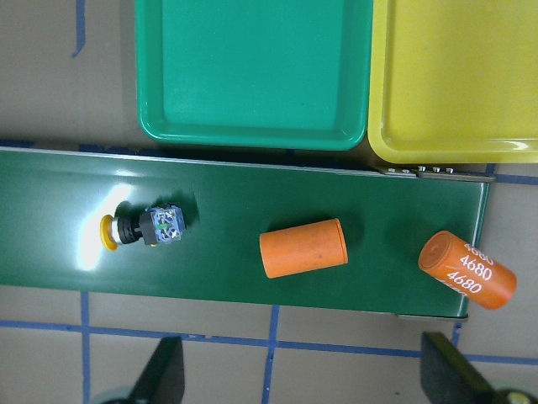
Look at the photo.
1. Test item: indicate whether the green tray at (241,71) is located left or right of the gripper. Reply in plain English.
The side of the gripper that the green tray at (241,71) is on is the left.
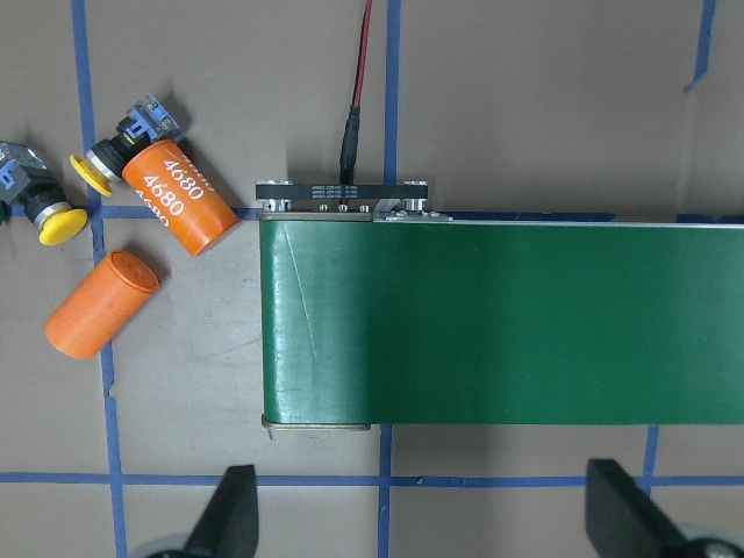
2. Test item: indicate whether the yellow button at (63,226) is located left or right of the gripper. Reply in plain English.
The side of the gripper that the yellow button at (63,226) is on is the left.
